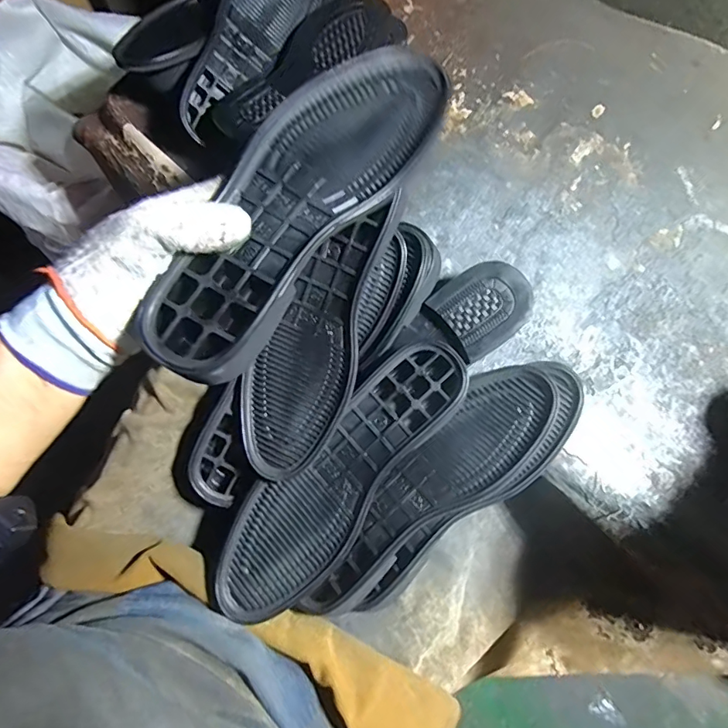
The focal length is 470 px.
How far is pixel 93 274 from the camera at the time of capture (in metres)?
0.27

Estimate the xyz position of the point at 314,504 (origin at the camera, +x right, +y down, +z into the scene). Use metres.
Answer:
(-0.045, 0.125, 0.418)

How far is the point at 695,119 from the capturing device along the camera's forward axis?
569 mm

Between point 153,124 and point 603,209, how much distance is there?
544 millimetres

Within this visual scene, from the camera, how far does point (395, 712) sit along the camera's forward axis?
0.38m

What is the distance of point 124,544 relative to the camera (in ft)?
1.39

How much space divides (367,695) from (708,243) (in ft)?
1.80

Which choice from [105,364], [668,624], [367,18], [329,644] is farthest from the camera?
[367,18]

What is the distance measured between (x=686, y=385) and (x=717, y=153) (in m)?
0.30

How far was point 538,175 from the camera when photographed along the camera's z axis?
53.9cm

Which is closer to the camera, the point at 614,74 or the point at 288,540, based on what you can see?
the point at 288,540

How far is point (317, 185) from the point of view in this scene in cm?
32.1

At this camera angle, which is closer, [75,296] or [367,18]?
[75,296]

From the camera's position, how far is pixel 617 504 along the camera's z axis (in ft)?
1.40

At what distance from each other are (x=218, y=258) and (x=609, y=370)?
1.228ft

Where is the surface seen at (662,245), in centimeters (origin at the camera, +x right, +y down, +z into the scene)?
(31.7, -12.6, 51.0)

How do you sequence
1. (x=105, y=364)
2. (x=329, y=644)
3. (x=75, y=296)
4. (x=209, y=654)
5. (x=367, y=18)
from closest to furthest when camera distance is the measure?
(x=75, y=296)
(x=105, y=364)
(x=209, y=654)
(x=329, y=644)
(x=367, y=18)

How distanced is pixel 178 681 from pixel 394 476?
0.739 feet

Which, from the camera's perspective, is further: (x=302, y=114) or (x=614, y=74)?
(x=614, y=74)

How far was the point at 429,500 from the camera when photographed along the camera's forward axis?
0.42m

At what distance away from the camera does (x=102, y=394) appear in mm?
660

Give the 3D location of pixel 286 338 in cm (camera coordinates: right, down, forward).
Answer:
(-7.0, -2.3, 41.8)

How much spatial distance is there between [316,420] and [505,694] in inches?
28.49
